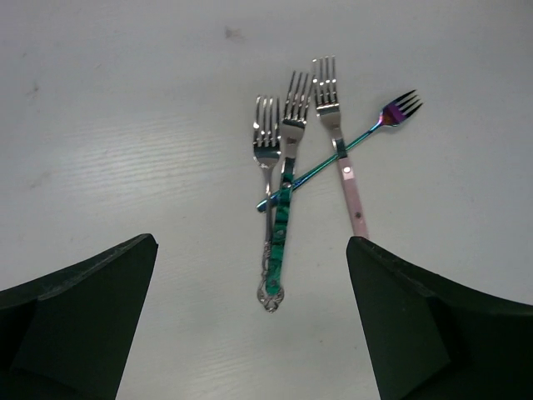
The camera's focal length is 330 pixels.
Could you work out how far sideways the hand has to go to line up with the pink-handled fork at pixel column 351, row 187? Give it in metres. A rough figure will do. Right 0.09 m.
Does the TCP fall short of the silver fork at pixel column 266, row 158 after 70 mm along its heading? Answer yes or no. Yes.
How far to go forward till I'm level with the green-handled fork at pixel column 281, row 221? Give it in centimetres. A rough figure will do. 10 cm.
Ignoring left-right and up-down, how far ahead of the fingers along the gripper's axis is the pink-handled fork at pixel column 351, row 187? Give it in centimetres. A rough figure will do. 14 cm.
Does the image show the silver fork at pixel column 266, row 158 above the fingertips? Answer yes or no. Yes.
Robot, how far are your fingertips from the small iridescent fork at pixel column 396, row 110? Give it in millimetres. 252 mm.
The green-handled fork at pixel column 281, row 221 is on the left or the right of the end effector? Right.
